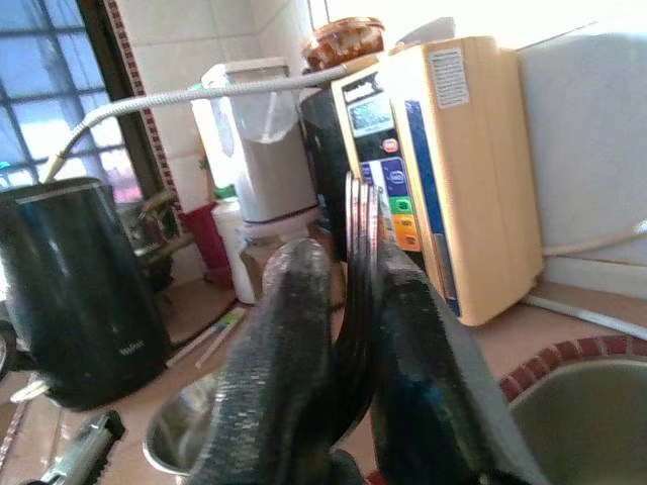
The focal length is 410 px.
Given 1000 mm, is pixel column 136, row 289 nearer the camera than that? Yes or no? -> yes
Given 42 mm, is pixel column 398, row 316 nearer the camera than that? Yes or no? -> no
Given 600 mm, is pixel column 576, row 260 nearer the camera than that? Yes or no? -> yes
Given 300 mm, is pixel column 131, row 368 nearer the camera than that? Yes or no? -> no
Given 500 mm, is pixel column 184, row 130 nearer the camera than that? Yes or no? -> no
Given 580 mm, is pixel column 479, row 289 nearer the camera than that? Yes or no? -> yes
Find the distance between pixel column 562, row 197 and pixel column 184, row 130. In millimeters, please. -> 790 mm
How distant is pixel column 136, row 289 from pixel column 398, row 316 (millimeters)? -> 520 mm
